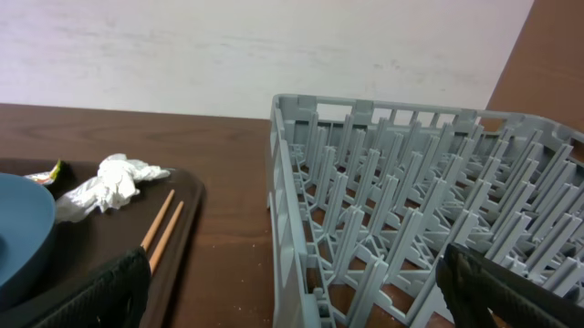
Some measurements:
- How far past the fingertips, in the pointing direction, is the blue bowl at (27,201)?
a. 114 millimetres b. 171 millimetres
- b.
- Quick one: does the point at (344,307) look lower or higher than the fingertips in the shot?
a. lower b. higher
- a.
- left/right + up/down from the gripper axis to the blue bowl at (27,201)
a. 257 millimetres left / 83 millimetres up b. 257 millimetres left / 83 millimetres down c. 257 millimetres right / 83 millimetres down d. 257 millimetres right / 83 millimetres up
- b.
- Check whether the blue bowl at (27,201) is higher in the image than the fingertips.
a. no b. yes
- b.
